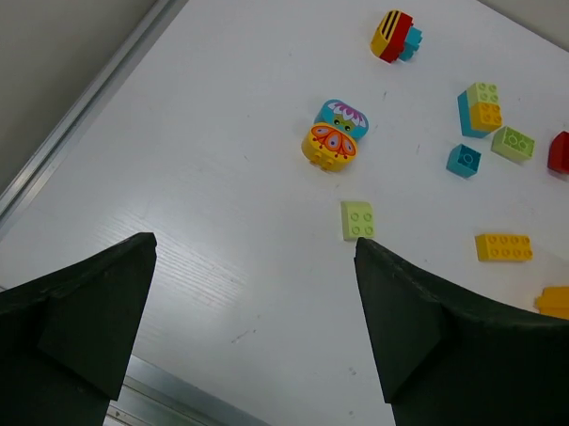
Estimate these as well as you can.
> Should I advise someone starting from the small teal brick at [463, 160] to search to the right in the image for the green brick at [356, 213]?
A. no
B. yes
A
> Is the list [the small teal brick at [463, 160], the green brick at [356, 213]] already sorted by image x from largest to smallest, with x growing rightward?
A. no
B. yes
B
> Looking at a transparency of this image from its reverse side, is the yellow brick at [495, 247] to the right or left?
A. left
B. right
A
